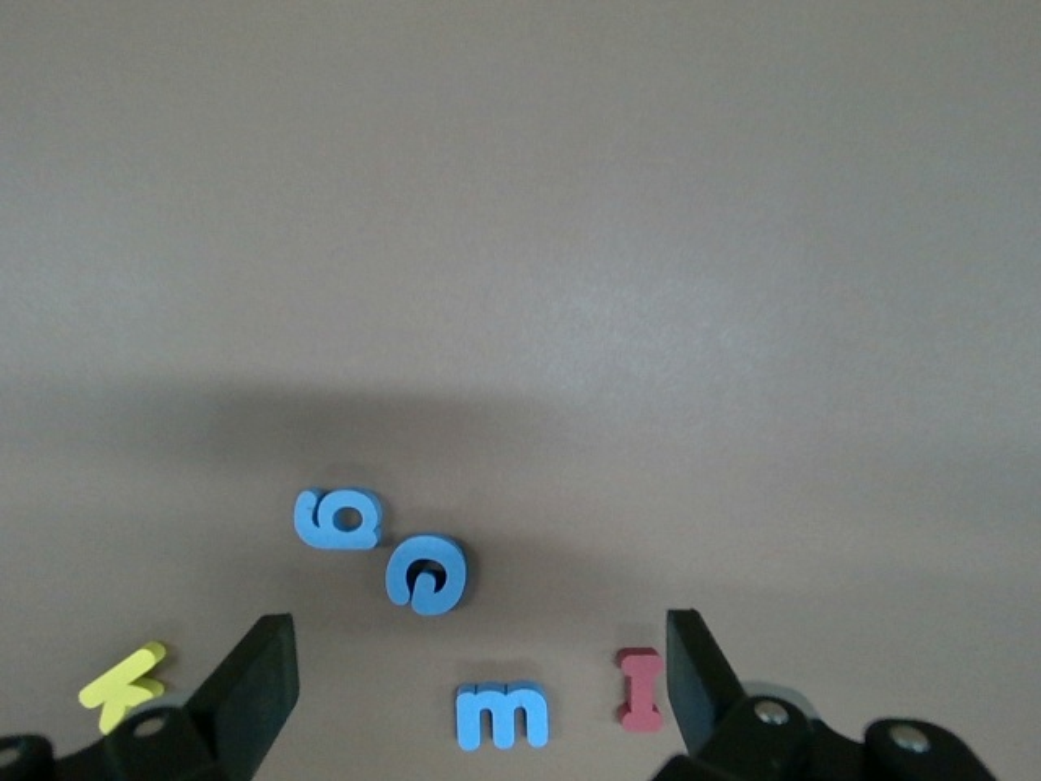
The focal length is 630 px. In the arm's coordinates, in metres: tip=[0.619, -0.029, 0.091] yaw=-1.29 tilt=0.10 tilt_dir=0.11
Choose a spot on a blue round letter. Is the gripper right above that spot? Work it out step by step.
Blue round letter: pixel (428, 575)
Going straight down, the gripper lands at: (492, 536)
Offset right in the picture ~ -0.025 m
Offset up in the picture ~ -0.014 m
Picture right, in the arm's axes = (cos(yaw), sin(yaw)) = (cos(-1.29), sin(-1.29)) = (0.277, -0.961)
Picture up, in the arm's axes = (-sin(yaw), cos(yaw)) = (0.961, 0.277)
Move = offset right * picture right + offset up * picture up = -0.025 * (0.277, -0.961) + (-0.014) * (0.961, 0.277) = (-0.020, 0.020) m
Target = tip + move = (0.619, -0.029) + (-0.020, 0.020) = (0.599, -0.009) m
Distance to move = sqrt((-0.020)**2 + 0.020**2) = 0.028 m
Lined up (within 0.02 m)? 0.028 >= 0.02, so no
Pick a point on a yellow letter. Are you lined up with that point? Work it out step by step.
Yellow letter: pixel (122, 685)
Going straight down, the gripper lands at: (492, 536)
Offset right in the picture ~ -0.145 m
Offset up in the picture ~ -0.055 m
Picture right, in the arm's axes = (cos(yaw), sin(yaw)) = (cos(-1.29), sin(-1.29)) = (0.277, -0.961)
Picture up, in the arm's axes = (-sin(yaw), cos(yaw)) = (0.961, 0.277)
Move = offset right * picture right + offset up * picture up = -0.145 * (0.277, -0.961) + (-0.055) * (0.961, 0.277) = (-0.093, 0.124) m
Target = tip + move = (0.619, -0.029) + (-0.093, 0.124) = (0.526, 0.095) m
Distance to move = sqrt((-0.093)**2 + 0.124**2) = 0.155 m
Lined up (within 0.02 m)? 0.155 >= 0.02, so no
